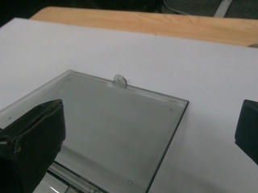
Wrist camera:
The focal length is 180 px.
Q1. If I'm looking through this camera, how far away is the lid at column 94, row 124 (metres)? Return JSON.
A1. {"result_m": 0.203}

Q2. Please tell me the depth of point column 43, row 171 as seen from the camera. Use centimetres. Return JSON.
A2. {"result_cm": 7.0}

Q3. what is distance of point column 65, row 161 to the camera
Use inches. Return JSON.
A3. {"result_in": 7.2}

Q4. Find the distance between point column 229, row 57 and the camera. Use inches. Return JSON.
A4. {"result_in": 8.6}

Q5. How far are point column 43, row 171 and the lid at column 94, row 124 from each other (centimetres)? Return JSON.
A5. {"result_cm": 13.3}

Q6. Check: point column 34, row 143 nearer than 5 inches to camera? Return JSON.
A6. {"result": true}

